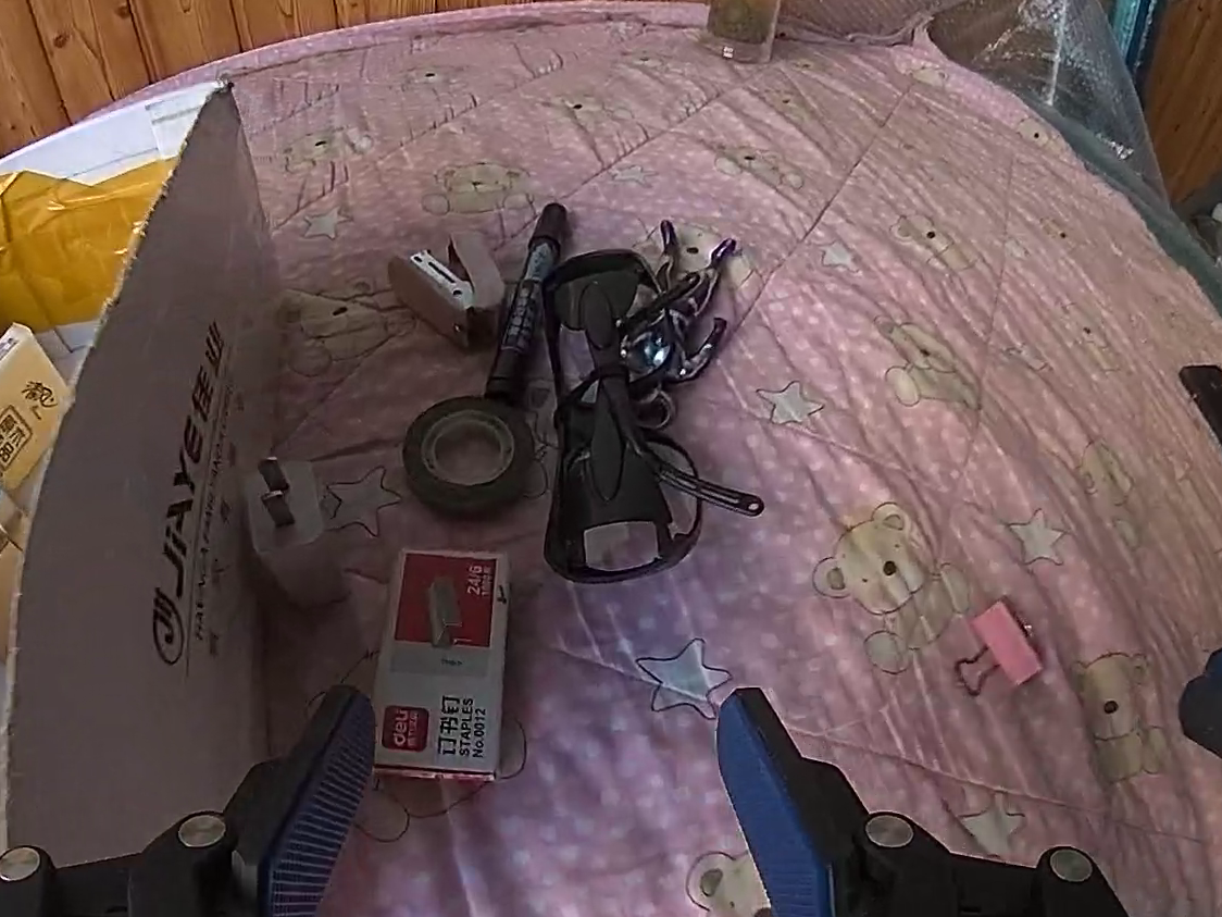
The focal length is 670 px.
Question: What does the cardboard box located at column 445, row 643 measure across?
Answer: Somewhere near 3.7 cm.

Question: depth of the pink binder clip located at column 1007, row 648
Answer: The depth is 20.9 cm.

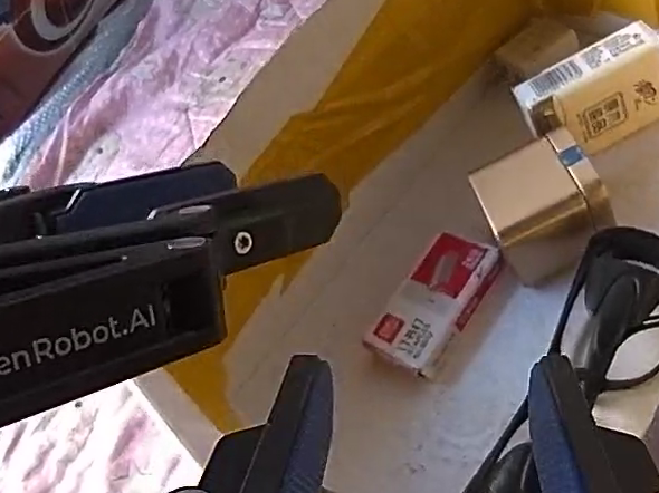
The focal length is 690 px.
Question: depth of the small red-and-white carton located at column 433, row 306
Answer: The depth is 32.0 cm.

